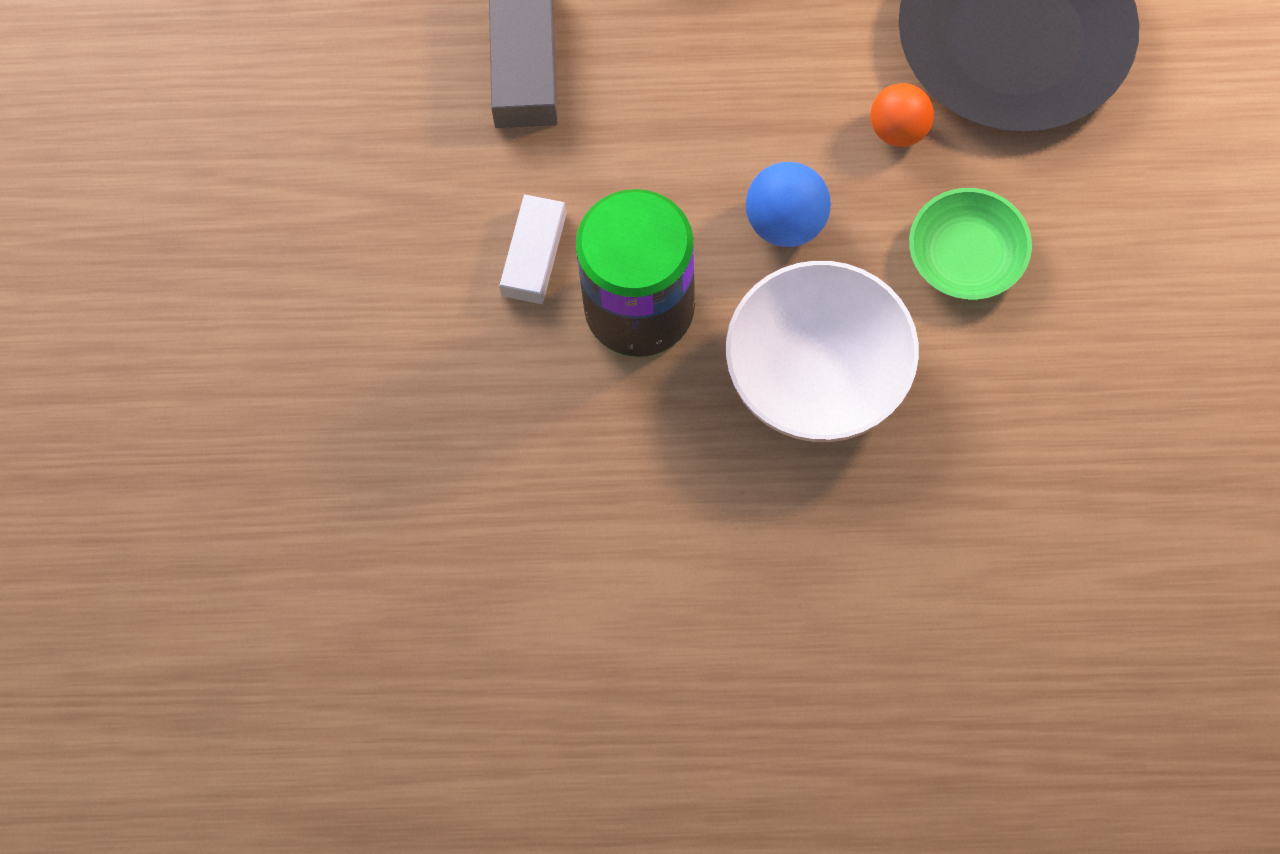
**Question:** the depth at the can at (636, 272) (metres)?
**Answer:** 1.45

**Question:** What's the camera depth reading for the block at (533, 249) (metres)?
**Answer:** 1.56

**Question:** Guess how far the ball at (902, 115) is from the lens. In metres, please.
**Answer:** 1.56

